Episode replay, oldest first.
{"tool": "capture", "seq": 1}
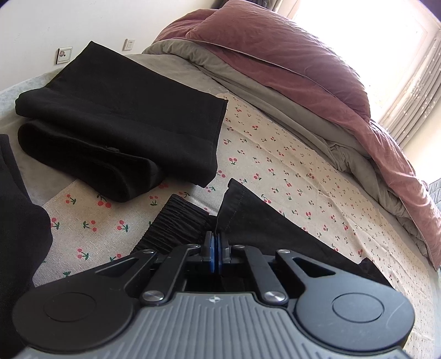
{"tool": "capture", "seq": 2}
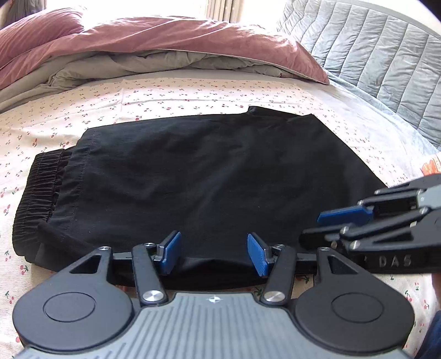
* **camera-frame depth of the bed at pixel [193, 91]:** 428 millimeters.
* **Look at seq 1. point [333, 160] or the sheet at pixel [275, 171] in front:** The sheet at pixel [275, 171].
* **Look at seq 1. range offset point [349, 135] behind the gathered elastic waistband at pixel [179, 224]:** 338 millimeters.
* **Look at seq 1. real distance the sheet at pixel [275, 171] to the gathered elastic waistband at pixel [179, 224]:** 233 millimeters.
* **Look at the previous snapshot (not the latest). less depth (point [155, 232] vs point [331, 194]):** Point [155, 232].
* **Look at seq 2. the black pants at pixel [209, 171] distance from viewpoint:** 219 millimeters.
